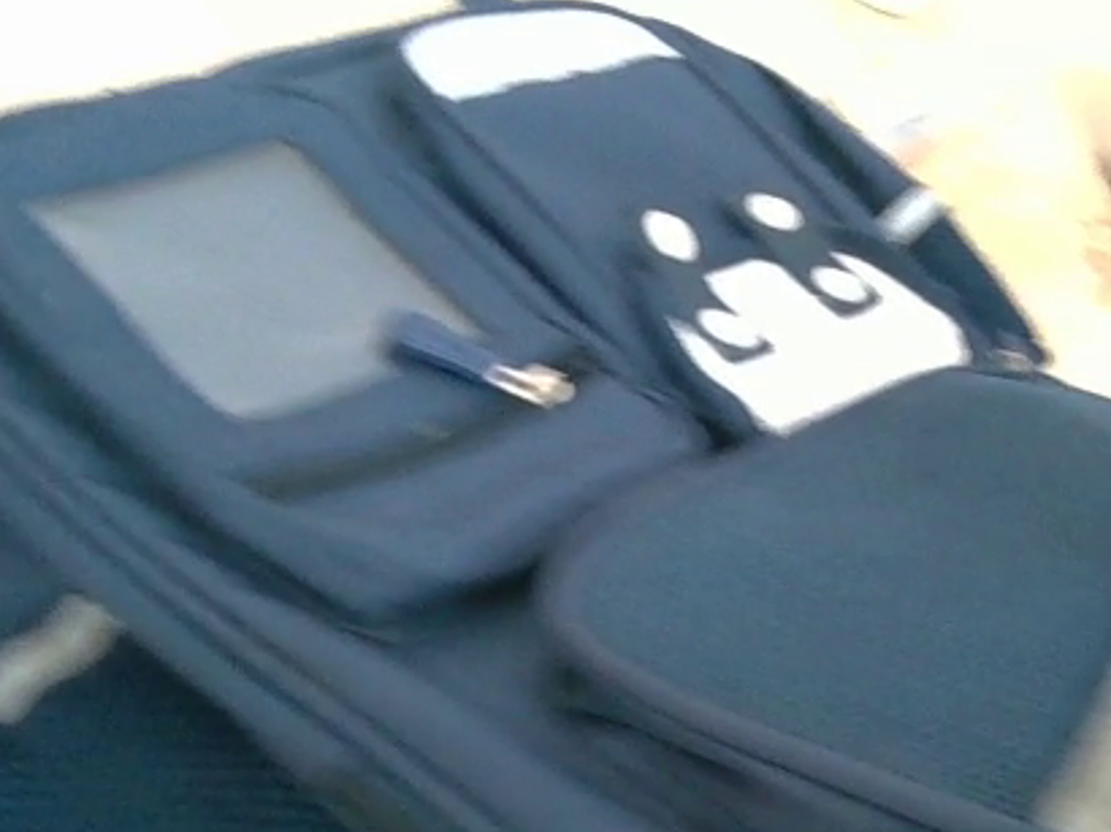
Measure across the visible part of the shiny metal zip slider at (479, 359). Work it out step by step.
Actual span ≈ 4.4 cm
Endpoints: (394, 329), (573, 393)
Span in the image = √((573 - 394)² + (393 - 329)²) = 190 px
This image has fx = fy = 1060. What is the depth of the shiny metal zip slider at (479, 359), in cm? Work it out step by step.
Depth = focal length · actual span / span in the image = 1060 · 4.4 / 190 = 24.5 cm
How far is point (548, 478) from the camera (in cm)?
22.7
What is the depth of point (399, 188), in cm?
27.4
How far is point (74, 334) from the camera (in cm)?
21.6
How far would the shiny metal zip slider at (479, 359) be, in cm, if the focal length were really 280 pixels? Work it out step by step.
Depth = focal length · actual span / span in the image = 280 · 4.4 / 190 = 6.5 cm
